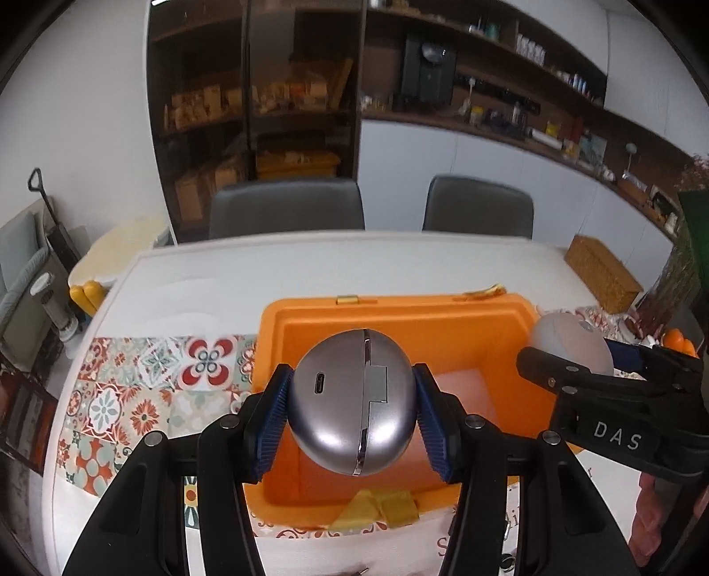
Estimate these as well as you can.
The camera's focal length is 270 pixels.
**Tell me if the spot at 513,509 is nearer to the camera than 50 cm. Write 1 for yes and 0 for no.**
1

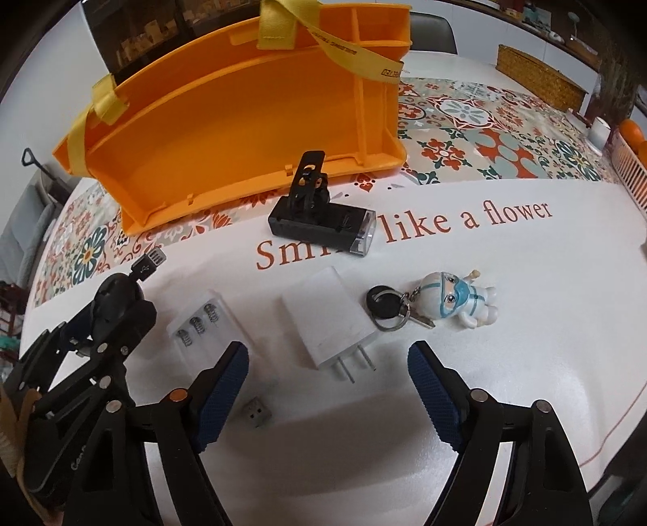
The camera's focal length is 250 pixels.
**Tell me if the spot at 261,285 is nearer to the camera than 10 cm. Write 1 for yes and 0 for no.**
0

